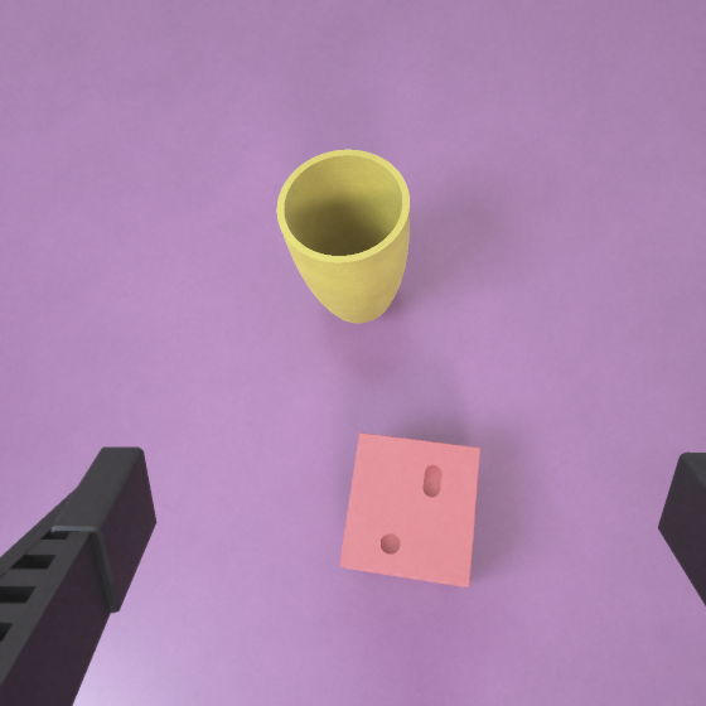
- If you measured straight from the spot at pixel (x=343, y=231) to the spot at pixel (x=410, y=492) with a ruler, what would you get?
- 0.161 meters
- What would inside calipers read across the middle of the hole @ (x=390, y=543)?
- 0.010 meters
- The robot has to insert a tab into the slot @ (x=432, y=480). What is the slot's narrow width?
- 0.008 meters
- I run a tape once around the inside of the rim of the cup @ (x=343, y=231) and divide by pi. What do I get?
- 0.059 meters
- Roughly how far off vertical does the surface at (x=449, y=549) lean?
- 90 deg
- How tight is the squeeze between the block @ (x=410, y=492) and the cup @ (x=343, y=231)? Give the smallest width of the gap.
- 0.071 meters
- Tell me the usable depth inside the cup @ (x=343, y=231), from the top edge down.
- 0.095 meters
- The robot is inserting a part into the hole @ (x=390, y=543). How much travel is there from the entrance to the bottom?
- 0.004 meters
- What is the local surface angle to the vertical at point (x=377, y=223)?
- 7 deg
